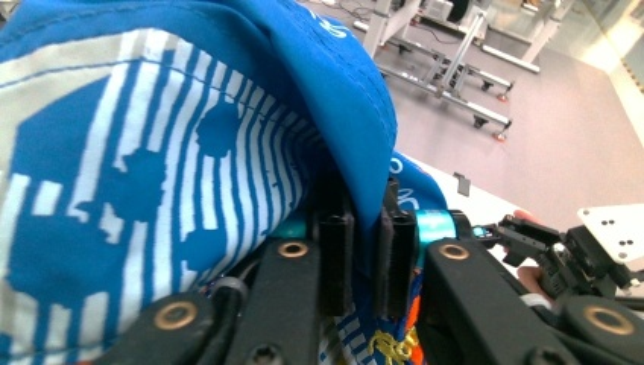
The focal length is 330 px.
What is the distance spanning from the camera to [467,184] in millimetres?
583

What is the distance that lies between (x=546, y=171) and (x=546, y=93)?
1022 mm

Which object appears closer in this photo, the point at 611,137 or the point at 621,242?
the point at 621,242

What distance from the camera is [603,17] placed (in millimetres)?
3374

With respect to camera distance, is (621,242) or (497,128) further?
(497,128)

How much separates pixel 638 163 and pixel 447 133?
4.260ft

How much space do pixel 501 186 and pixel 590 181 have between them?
613 millimetres

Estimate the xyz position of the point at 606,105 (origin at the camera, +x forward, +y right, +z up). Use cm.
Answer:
(253.6, 220.7, 59.7)

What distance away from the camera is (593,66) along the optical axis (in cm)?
311.6

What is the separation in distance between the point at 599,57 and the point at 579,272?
3.977m

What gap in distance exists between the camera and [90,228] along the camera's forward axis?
54 mm

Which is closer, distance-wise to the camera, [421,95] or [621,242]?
[621,242]

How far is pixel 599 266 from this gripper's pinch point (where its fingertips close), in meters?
0.307

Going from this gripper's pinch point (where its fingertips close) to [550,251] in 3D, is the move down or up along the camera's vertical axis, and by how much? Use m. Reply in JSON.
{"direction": "down", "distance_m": 0.062}

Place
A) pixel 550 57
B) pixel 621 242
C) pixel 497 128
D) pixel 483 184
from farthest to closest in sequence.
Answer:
pixel 550 57, pixel 497 128, pixel 483 184, pixel 621 242

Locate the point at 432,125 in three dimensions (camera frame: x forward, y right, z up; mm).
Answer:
(1799, 600, 312)

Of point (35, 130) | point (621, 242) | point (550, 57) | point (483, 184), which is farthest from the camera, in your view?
point (550, 57)

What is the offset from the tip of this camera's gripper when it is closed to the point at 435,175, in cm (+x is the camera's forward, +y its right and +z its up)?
(46.8, 18.9, 2.0)

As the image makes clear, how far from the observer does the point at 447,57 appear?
222.3 cm

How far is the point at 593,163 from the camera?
1.899 metres

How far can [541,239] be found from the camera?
34.7 cm

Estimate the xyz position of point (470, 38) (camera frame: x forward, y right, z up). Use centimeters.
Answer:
(182.6, 82.4, 80.1)

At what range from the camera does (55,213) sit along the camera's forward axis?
5.2 centimetres

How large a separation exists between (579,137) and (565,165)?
420mm

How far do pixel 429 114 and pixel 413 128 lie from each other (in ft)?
0.656

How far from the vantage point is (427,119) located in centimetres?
182.9

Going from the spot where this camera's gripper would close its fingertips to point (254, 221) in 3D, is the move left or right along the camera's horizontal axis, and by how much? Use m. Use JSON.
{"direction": "left", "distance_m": 0.024}
